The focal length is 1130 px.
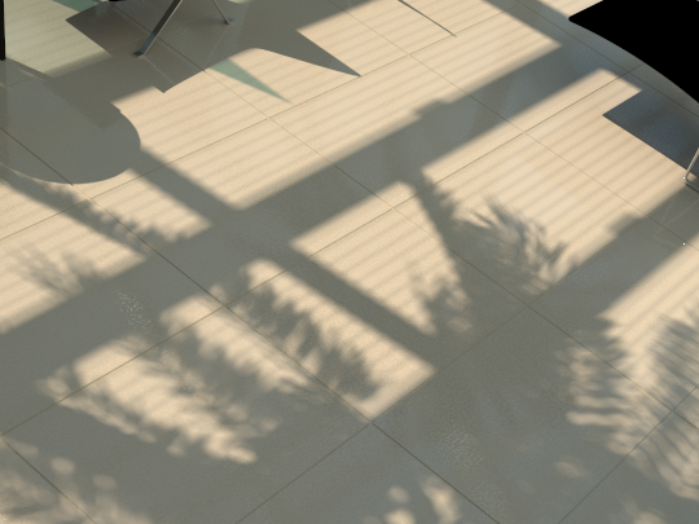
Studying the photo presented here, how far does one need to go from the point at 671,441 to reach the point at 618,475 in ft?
1.19

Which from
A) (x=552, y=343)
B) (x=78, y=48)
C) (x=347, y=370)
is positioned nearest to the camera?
(x=347, y=370)

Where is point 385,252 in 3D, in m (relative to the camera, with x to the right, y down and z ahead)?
(0.16, -0.04, 5.28)

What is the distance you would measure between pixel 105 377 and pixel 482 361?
5.20 ft

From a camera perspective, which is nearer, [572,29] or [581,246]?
[581,246]

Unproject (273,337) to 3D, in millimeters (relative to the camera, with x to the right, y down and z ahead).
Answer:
(-313, 311, 4717)

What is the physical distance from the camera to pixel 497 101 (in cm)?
647

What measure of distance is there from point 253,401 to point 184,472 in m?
0.46

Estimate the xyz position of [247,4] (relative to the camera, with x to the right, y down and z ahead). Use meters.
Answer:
(-0.55, -1.38, 6.64)

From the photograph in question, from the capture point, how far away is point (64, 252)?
4836 mm

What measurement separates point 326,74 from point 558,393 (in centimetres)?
235

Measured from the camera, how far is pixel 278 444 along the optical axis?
428 cm

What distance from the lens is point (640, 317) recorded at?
5320 mm

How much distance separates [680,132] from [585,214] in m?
1.17

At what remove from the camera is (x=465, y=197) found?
5.74 metres

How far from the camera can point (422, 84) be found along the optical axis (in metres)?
6.43

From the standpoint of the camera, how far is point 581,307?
5288 mm

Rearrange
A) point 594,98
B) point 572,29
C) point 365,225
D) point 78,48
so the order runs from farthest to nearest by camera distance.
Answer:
point 572,29 > point 594,98 > point 78,48 > point 365,225

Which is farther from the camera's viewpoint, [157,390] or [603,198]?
[603,198]

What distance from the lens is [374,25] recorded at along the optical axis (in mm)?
6784

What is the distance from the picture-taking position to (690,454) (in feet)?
15.4

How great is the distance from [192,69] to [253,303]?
1.69m

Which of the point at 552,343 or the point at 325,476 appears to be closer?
the point at 325,476
